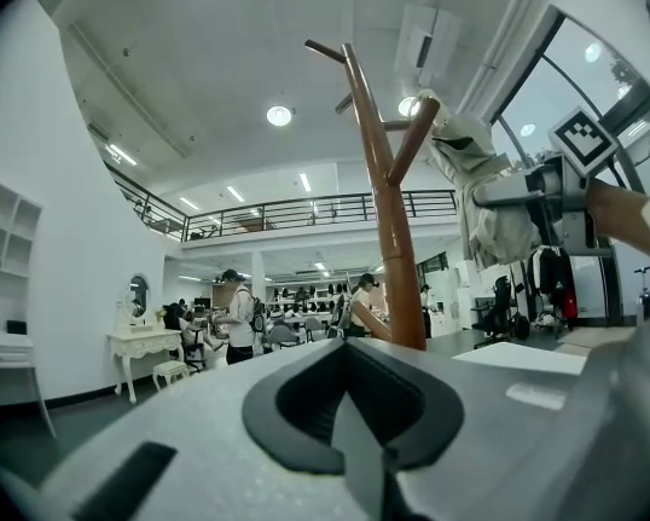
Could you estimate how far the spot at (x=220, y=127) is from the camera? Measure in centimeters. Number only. 399
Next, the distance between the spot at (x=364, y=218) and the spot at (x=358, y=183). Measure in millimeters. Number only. 1090
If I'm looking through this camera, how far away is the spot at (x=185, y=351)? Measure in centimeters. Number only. 270
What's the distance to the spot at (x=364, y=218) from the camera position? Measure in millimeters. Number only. 4456
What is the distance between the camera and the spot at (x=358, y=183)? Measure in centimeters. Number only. 470
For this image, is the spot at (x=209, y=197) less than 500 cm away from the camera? no
